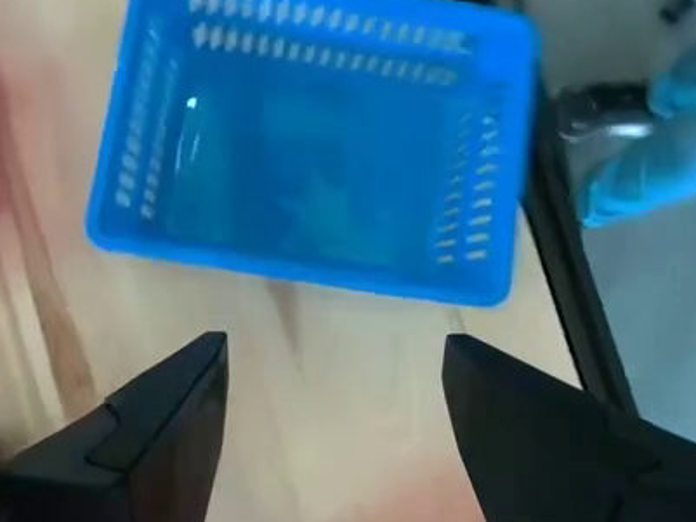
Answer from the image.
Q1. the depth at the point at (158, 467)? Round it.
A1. 6 centimetres

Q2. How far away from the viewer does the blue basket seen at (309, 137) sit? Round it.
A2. 27 centimetres

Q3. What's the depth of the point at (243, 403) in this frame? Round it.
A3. 26 centimetres

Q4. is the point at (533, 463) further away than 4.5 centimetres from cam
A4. yes

